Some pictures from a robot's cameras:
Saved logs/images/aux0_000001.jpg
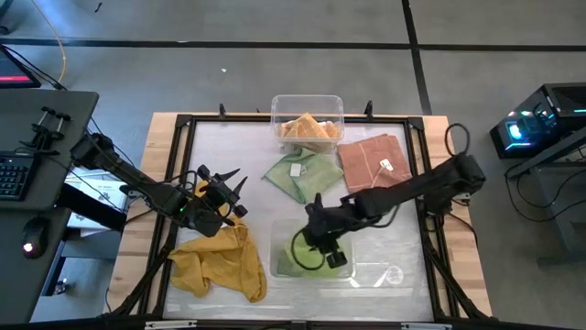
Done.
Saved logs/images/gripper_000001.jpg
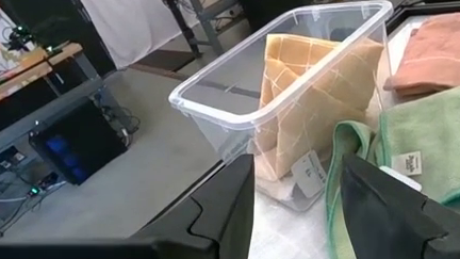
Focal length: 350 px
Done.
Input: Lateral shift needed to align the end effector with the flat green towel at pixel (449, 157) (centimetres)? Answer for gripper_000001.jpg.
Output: 16.2 to the right
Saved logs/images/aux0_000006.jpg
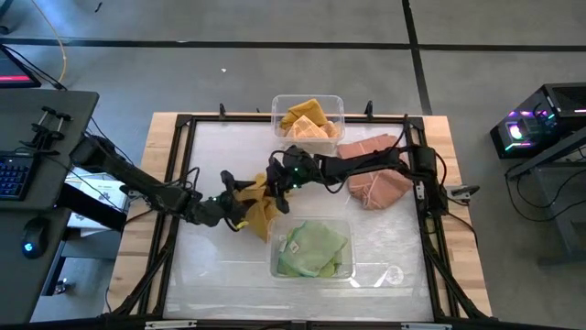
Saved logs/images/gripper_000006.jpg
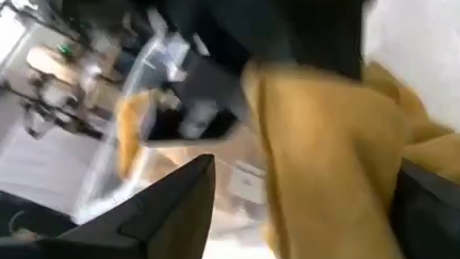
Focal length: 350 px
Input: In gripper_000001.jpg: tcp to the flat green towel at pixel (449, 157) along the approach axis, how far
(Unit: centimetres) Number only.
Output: 19.9
